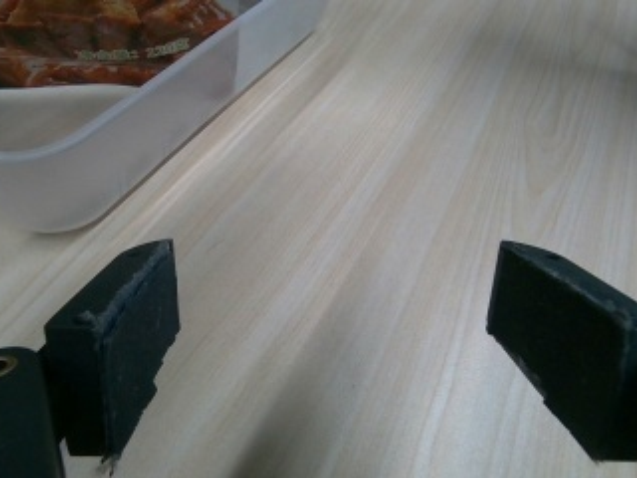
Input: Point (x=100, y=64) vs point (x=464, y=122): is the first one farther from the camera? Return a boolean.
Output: false
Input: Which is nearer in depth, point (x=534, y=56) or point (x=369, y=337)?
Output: point (x=369, y=337)
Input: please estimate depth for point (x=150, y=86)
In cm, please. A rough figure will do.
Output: 14 cm
